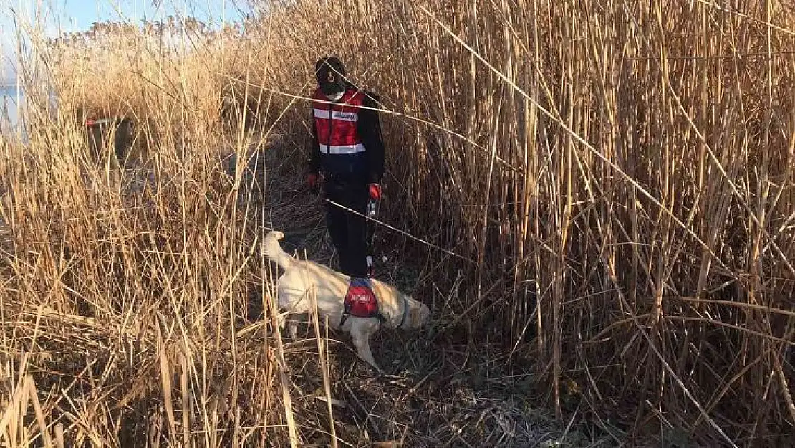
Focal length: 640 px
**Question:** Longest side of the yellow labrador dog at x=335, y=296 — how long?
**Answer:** About 1.10m.

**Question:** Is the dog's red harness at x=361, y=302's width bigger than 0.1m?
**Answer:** Yes.

